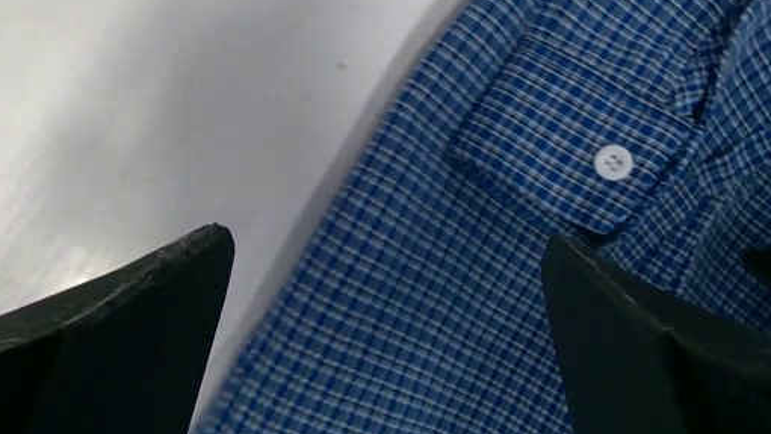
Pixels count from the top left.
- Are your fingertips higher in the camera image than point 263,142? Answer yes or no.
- No
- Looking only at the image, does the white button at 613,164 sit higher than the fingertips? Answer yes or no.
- Yes
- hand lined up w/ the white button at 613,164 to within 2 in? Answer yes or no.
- No
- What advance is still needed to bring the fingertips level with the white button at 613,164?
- 6.2 cm
